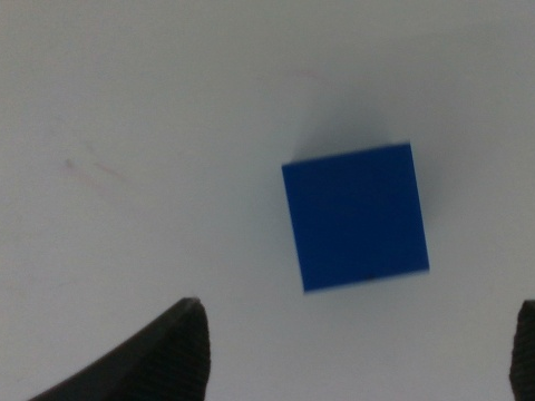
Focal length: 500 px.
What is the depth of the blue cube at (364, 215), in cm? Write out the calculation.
Actual span: about 4.9 cm
Edges: (293, 228), (420, 206)
Span in the image = sqrt((420 - 293)^2 + (228 - 206)^2) = 129 px
Distance from the camera = focal length * actual span / span in the image = 500 * 4.9 / 129 = 19.0 cm
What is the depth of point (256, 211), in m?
0.242
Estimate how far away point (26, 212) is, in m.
0.241
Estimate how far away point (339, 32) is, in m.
0.236
